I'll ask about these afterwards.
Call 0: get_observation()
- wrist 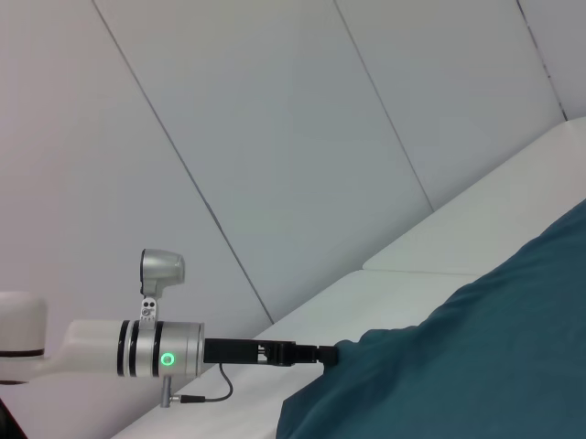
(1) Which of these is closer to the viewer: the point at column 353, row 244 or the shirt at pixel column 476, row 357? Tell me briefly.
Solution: Should be the shirt at pixel column 476, row 357.
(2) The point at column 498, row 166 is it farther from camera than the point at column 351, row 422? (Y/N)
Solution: Y.
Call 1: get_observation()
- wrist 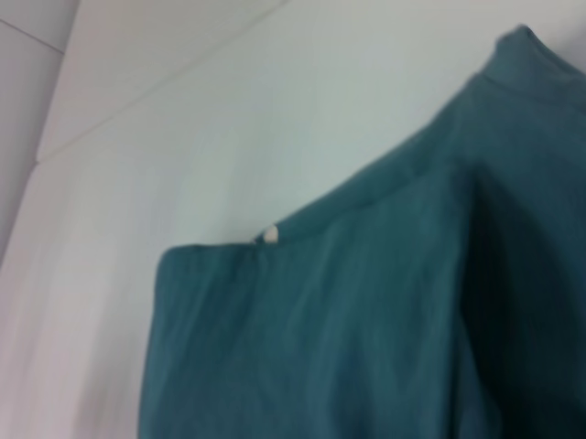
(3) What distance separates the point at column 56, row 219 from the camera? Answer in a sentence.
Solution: It's about 72.4 centimetres away.
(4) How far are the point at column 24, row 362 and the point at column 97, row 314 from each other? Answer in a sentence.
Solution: That's roughly 17.9 centimetres.
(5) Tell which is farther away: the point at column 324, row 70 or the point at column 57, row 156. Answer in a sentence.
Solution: The point at column 57, row 156 is the farther one.
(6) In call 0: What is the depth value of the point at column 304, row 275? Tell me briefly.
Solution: 99.5 centimetres.
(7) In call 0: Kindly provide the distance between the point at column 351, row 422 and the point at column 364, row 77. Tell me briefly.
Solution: Around 68.9 centimetres, point to point.
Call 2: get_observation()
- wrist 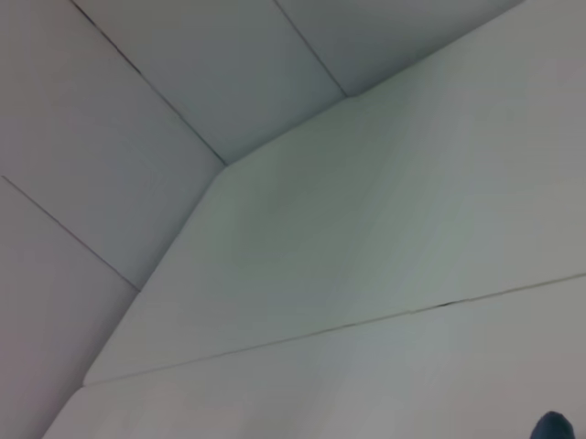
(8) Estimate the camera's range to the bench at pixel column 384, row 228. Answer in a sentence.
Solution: I'd say 64.3 centimetres.
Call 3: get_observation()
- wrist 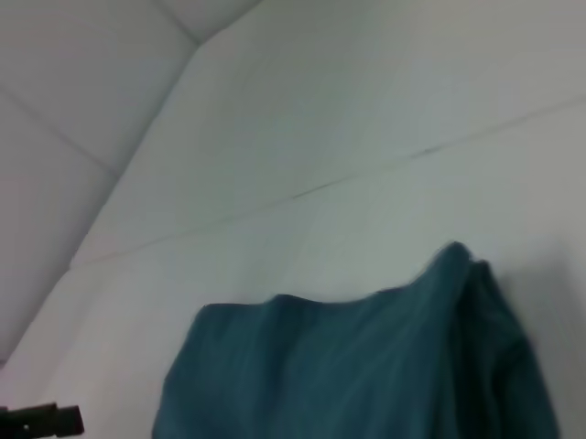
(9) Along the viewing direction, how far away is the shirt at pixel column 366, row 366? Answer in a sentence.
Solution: The depth is 35.9 centimetres.
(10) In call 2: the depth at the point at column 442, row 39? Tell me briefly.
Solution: Close to 92.4 centimetres.
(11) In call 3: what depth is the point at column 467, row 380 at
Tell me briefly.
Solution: 30.5 centimetres.
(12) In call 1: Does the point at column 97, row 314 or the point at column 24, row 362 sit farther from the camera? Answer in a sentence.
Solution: I think the point at column 24, row 362.
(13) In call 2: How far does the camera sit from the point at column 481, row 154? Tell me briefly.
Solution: Depth: 62.1 centimetres.
